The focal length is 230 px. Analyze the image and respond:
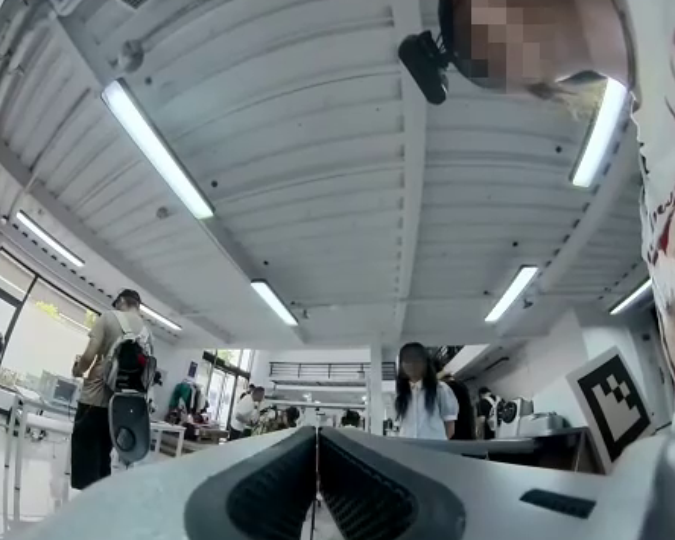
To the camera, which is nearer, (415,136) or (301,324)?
(415,136)

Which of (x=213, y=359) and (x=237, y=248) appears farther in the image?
(x=213, y=359)

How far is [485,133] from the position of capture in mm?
1602

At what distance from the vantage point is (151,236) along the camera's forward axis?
8.081 ft

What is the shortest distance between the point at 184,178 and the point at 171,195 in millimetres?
794

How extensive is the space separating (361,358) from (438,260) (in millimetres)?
2804

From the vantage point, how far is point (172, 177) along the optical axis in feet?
4.824

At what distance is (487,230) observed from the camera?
2390 millimetres

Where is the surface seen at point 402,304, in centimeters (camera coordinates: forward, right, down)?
(337.1, 97.2, 50.4)

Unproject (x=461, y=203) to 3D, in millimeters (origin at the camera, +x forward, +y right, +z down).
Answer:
(2154, 1203, -682)

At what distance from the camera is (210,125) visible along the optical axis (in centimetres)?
157.5

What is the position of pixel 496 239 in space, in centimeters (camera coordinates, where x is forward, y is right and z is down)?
(247.5, 184.7, -41.3)

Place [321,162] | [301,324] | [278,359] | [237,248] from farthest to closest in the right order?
[278,359] → [301,324] → [237,248] → [321,162]

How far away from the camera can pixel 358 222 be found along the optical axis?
2.425 m

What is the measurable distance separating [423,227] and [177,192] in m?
2.325

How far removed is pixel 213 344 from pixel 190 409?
2134mm

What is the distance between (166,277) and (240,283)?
51.35 inches

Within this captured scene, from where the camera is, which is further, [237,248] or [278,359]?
[278,359]

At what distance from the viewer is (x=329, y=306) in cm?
360.0

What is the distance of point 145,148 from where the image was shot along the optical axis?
125.0 centimetres

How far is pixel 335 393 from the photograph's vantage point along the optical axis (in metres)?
4.010

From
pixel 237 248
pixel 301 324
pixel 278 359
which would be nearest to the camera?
pixel 237 248

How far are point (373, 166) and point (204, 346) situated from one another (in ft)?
17.756
